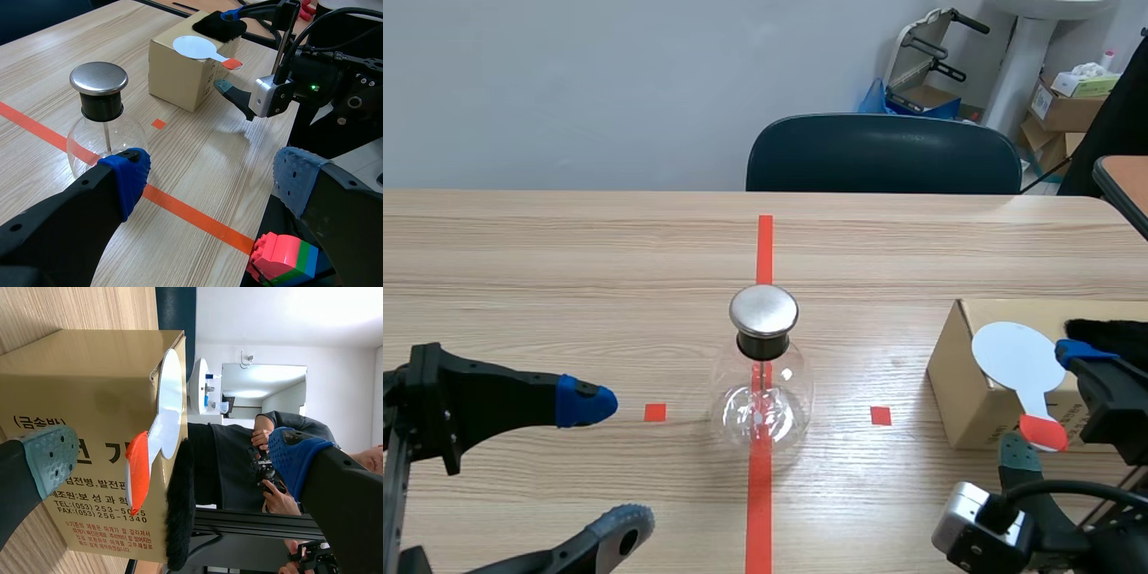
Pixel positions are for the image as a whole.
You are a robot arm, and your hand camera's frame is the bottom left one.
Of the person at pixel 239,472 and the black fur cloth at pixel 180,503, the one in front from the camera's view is the black fur cloth.
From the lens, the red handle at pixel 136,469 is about 9.1 centimetres away.
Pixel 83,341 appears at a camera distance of 16.5 centimetres.
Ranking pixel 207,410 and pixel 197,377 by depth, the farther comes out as pixel 207,410.
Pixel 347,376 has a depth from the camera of 239.6 centimetres.
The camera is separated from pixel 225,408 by 265.6 centimetres.
